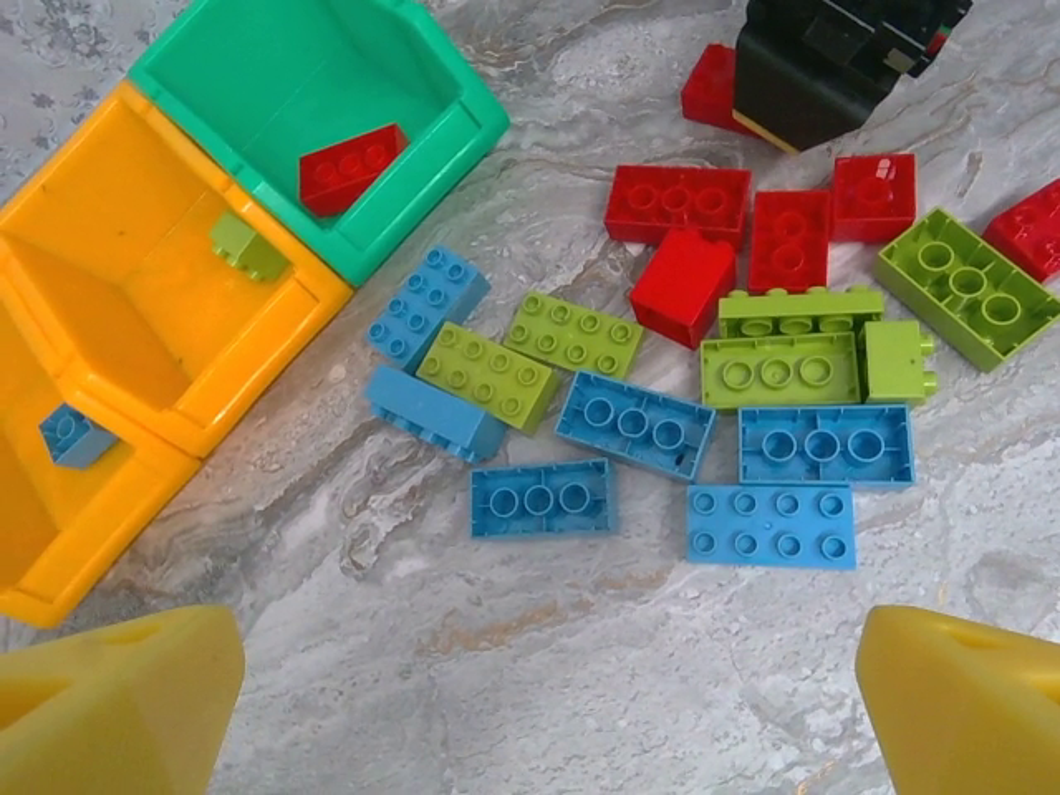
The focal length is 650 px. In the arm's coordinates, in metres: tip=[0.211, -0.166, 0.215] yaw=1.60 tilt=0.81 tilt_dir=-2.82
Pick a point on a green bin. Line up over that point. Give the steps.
Green bin: at (464, 125)
Spot straight below the gripper: (688, 624)
Gap right in the image ≈ -0.089 m
Gap up in the image ≈ 0.242 m
Image right, in the arm's axes = (cos(yaw), sin(yaw)) = (cos(1.60), sin(1.60)) = (-0.029, 1.000)
Image up, in the arm's axes = (-sin(yaw), cos(yaw)) = (-1.000, -0.029)
Move = gap right × image right + gap up × image up = -0.089 × (-0.029, 1.000) + 0.242 × (-1.000, -0.029) = (-0.239, -0.096) m
Goal = tip + move = (0.211, -0.166) + (-0.239, -0.096) = (-0.028, -0.262) m
Length of the move = √((-0.239)² + (-0.096)²) = 0.258 m
Lined up to begin with (within 0.02 m)? 0.258 ≥ 0.02, so no
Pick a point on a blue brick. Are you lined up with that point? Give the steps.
Blue brick: at (540, 499)
Spot straight below the gripper: (688, 624)
Gap right in the image ≈ -0.058 m
Gap up in the image ≈ 0.053 m
Image right, in the arm's axes = (cos(yaw), sin(yaw)) = (cos(1.60), sin(1.60)) = (-0.029, 1.000)
Image up, in the arm's axes = (-sin(yaw), cos(yaw)) = (-1.000, -0.029)
Move = gap right × image right + gap up × image up = -0.058 × (-0.029, 1.000) + 0.053 × (-1.000, -0.029) = (-0.051, -0.060) m
Goal = tip + move = (0.211, -0.166) + (-0.051, -0.060) = (0.160, -0.226) m
Length of the move = √((-0.051)² + (-0.060)²) = 0.079 m
Lined up (within 0.02 m)? 0.079 ≥ 0.02, so no
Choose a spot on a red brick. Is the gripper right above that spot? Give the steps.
Red brick: at (351, 166)
Spot straight below the gripper: (688, 624)
Gap right in the image ≈ -0.165 m
Gap up in the image ≈ 0.244 m
Image right, in the arm's axes = (cos(yaw), sin(yaw)) = (cos(1.60), sin(1.60)) = (-0.029, 1.000)
Image up, in the arm's axes = (-sin(yaw), cos(yaw)) = (-1.000, -0.029)
Move = gap right × image right + gap up × image up = -0.165 × (-0.029, 1.000) + 0.244 × (-1.000, -0.029) = (-0.239, -0.172) m
Goal = tip + move = (0.211, -0.166) + (-0.239, -0.172) = (-0.028, -0.338) m
Length of the move = √((-0.239)² + (-0.172)²) = 0.294 m
Lined up (within 0.02 m)? 0.294 ≥ 0.02, so no
